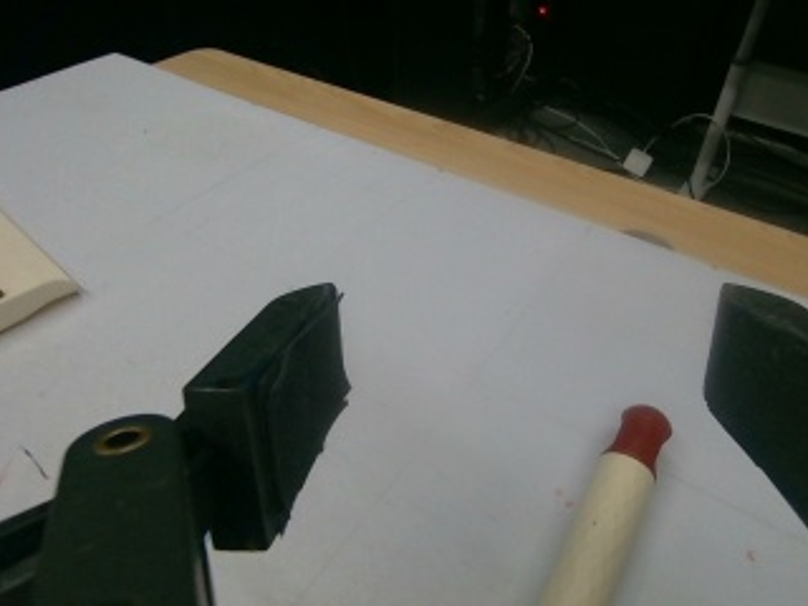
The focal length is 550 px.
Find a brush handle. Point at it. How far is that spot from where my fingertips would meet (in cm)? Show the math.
Where the fingertips would meet: pixel (524, 334), depth ~ 11.2 cm
Brush handle: pixel (599, 541), depth ~ 19.1 cm
Forward = object depth - fingertip depth = 19.1 - 11.2 = 7.9 cm
Right of the fingertips ~ 3.2 cm
Down from the fingertips ~ 7.7 cm
Straight-line distance = sqrt(forward**2 + right**2 + down**2) = sqrt(7.9**2 + 3.2**2 + 7.7**2) = 11.5 cm
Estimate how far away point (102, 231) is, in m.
0.341
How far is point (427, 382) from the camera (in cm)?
26.4
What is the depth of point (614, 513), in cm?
19.8
